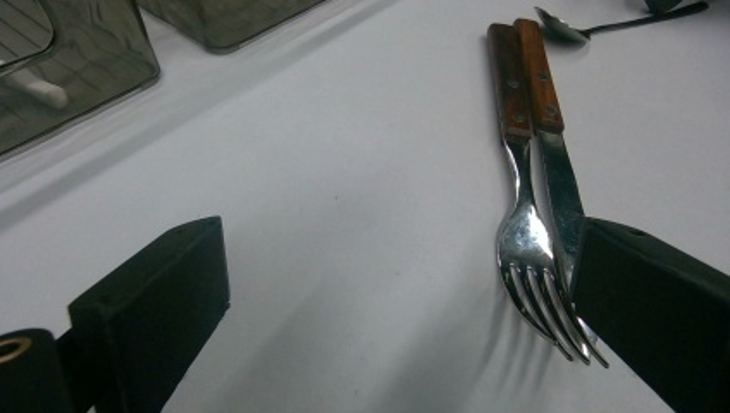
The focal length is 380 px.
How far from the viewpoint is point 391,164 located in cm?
16.8

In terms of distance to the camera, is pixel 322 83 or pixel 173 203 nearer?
pixel 173 203

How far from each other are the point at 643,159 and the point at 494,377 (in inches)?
5.70

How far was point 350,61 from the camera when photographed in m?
0.208

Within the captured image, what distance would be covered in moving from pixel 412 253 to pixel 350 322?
0.036 m

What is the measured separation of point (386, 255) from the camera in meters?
0.141

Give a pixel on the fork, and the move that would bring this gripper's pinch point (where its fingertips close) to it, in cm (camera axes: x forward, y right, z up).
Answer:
(525, 233), offset (3.5, 5.5, -0.3)

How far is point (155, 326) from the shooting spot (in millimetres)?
63

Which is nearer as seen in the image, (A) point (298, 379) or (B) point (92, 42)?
(A) point (298, 379)

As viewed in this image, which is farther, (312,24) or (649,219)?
(312,24)

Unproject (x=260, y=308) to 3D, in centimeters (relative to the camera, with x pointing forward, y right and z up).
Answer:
(12.5, -3.5, -3.4)

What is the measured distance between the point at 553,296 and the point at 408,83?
129 mm

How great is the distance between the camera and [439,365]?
12.1 cm

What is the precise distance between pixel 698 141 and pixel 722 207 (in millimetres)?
46

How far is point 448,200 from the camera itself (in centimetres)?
15.9

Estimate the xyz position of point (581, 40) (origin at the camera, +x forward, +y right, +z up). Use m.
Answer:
(0.238, 0.139, 0.107)

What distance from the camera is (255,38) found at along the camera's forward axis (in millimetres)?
208

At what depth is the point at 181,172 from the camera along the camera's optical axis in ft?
0.500
